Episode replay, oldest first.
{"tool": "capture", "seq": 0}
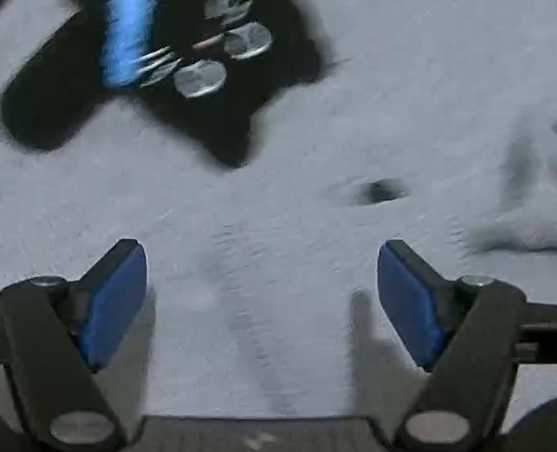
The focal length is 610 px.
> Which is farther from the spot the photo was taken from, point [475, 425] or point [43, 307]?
Point [43, 307].
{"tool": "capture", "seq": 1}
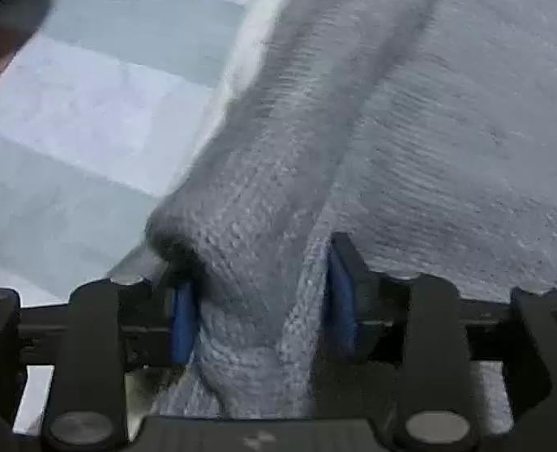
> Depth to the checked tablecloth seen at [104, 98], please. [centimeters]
32.1 cm.
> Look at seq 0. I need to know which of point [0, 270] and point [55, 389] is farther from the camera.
Point [0, 270].
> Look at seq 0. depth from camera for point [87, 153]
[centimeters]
22.6 cm.
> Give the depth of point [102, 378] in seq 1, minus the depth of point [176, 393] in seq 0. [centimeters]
-13.3 cm.
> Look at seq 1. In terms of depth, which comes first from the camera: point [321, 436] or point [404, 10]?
Point [321, 436].
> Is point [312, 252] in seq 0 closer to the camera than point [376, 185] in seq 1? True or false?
False.
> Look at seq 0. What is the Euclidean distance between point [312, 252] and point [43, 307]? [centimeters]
15.6 cm.
